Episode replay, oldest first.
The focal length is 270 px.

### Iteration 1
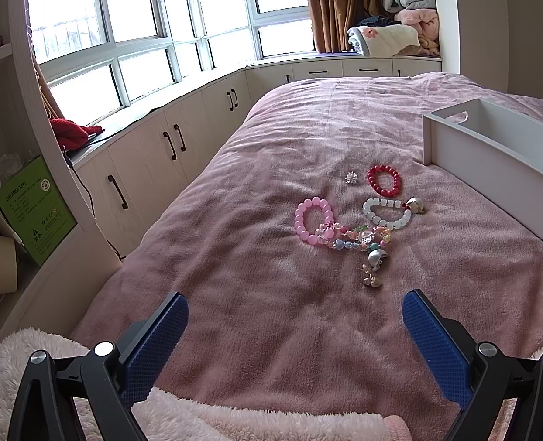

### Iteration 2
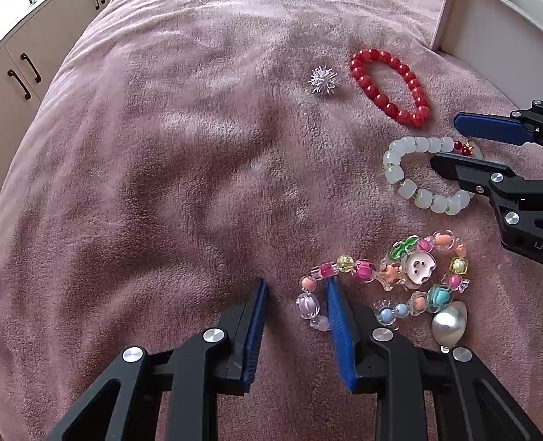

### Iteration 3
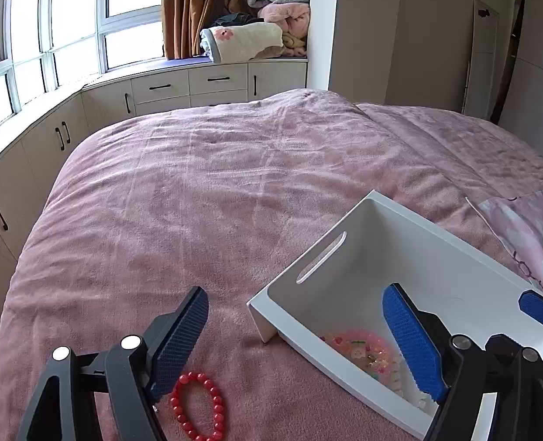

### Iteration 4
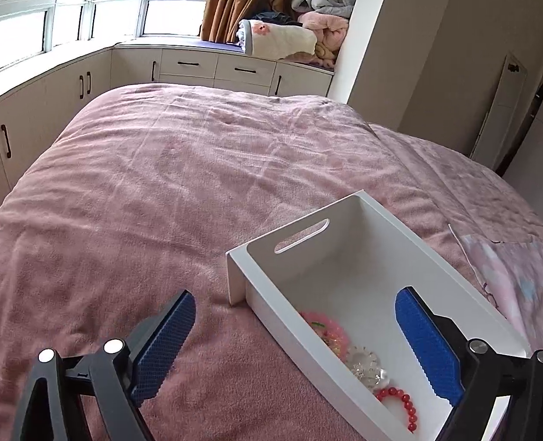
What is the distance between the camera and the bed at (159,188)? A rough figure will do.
38 centimeters

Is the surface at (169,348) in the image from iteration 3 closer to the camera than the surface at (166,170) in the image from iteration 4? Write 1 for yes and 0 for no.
1

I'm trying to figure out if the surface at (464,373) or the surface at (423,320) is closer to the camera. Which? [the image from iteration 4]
the surface at (464,373)

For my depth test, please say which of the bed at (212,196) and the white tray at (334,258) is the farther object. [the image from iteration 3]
the bed

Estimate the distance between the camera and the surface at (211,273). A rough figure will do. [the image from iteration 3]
32 centimeters

